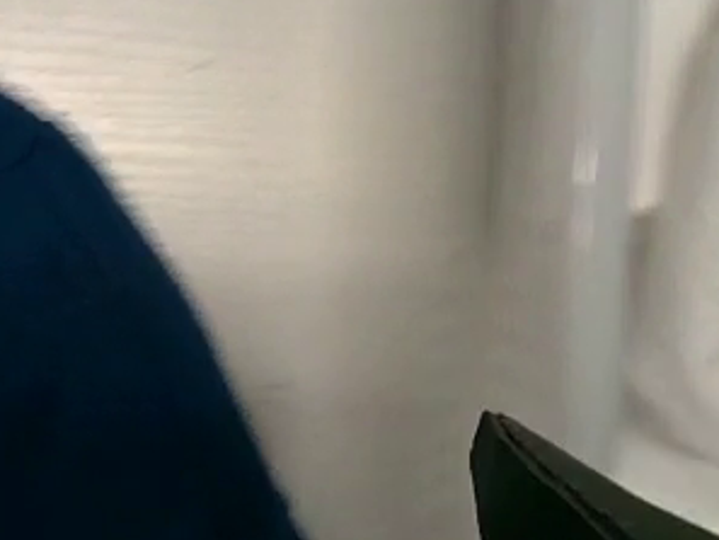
depth from camera for pixel [606, 64] -> About 7.5 inches from the camera.
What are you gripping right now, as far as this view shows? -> Nothing that can be seen
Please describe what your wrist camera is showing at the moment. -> The view is a blurry close-up of a pale, off-white surface, with a large dark blue shape that looks like fabric on the left. A dark pointed shape, perhaps part of the gripper, pokes in at the bottom right. Along the right side there is a pale vertical edge with more whitish shapes beyond it.
So how far is pixel [180, 158] from the spot @ [173, 461]? -> The distance is about 3.1 inches.
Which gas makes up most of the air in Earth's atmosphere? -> Nitrogen
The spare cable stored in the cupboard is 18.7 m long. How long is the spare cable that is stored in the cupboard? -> The spare cable is 18.7 m long.
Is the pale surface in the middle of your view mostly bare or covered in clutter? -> The pale surface is mostly bare.
